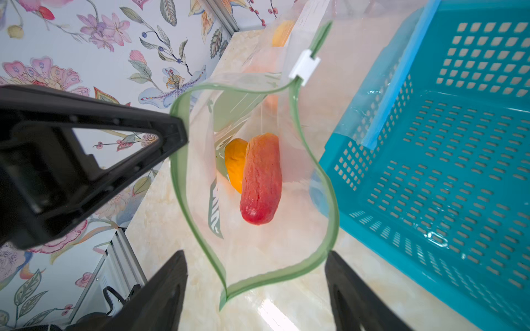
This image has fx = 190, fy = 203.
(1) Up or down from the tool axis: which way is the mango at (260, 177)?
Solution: down
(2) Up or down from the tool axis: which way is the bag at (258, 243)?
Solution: down
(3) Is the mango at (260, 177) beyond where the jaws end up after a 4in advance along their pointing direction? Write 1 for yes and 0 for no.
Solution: 1
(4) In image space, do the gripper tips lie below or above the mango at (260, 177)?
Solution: below
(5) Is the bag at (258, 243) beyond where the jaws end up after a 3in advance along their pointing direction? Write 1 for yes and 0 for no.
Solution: 1
